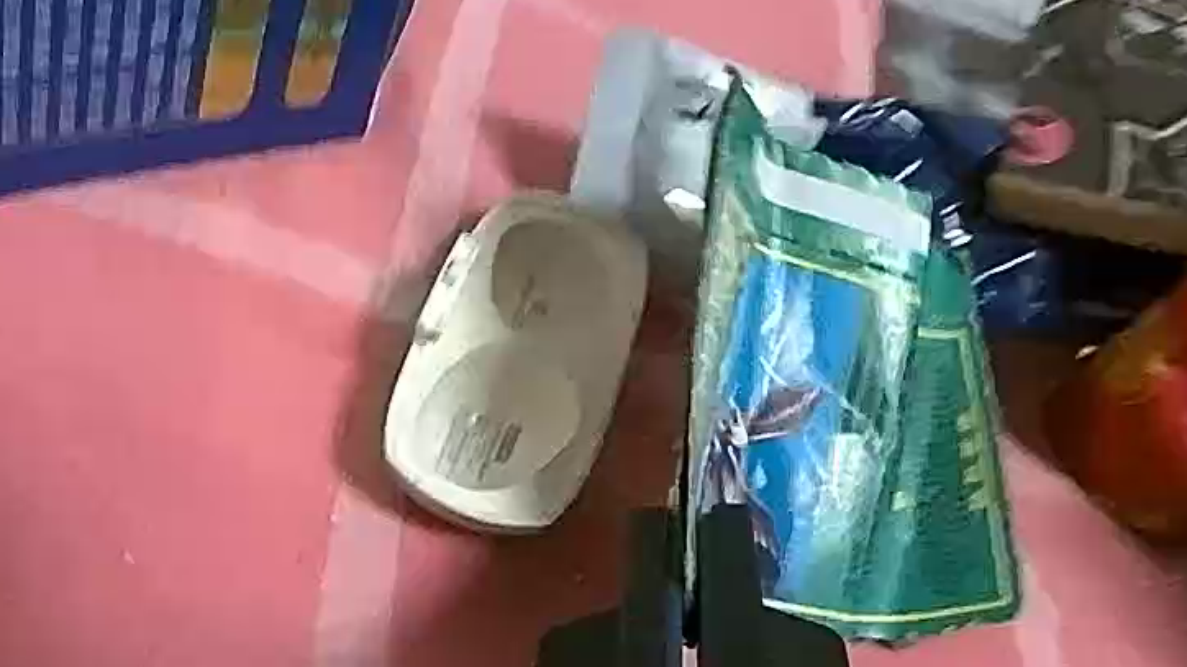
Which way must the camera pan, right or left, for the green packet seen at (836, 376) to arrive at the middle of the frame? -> Right
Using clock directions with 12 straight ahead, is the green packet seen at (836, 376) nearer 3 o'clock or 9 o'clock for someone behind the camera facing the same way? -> 3 o'clock
